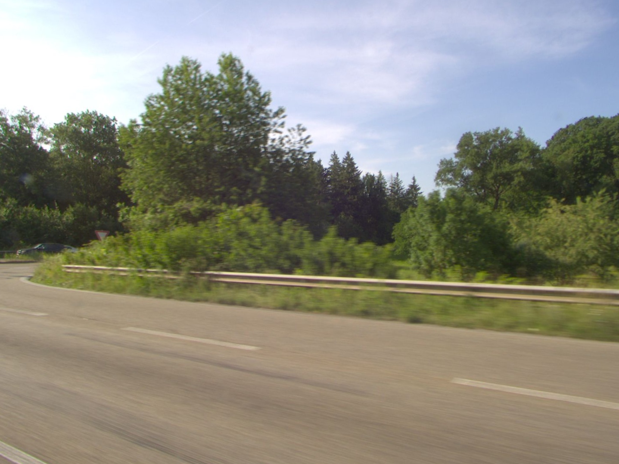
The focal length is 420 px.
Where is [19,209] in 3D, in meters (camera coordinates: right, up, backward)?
(-40.77, 3.05, -57.47)

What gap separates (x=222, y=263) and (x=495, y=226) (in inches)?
1108

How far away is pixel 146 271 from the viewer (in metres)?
14.5

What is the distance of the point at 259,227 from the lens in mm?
13305

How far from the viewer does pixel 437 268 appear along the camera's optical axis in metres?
37.2

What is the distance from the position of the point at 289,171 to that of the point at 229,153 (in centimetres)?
370

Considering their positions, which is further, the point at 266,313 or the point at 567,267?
the point at 567,267

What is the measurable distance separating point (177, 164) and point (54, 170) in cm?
5701

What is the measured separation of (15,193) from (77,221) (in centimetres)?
1609

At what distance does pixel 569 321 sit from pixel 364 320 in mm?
3758

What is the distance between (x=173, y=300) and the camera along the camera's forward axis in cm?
1223

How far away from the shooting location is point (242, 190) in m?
20.7

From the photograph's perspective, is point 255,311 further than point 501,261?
No

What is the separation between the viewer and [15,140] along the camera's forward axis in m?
66.5

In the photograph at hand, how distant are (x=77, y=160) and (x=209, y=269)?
74934 millimetres

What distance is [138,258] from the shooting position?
1453 cm

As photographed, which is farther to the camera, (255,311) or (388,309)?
(255,311)

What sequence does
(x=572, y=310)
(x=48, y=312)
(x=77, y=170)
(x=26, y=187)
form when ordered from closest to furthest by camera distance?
(x=572, y=310) → (x=48, y=312) → (x=26, y=187) → (x=77, y=170)

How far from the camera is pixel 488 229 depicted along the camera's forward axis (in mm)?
34551

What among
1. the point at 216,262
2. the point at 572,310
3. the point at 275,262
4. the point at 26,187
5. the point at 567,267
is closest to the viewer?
the point at 572,310

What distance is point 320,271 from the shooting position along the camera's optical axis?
1260 cm

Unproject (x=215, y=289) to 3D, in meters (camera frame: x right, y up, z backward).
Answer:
(-2.76, -1.60, -12.16)

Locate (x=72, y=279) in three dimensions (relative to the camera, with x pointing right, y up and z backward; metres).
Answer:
(-9.48, -1.83, -16.38)
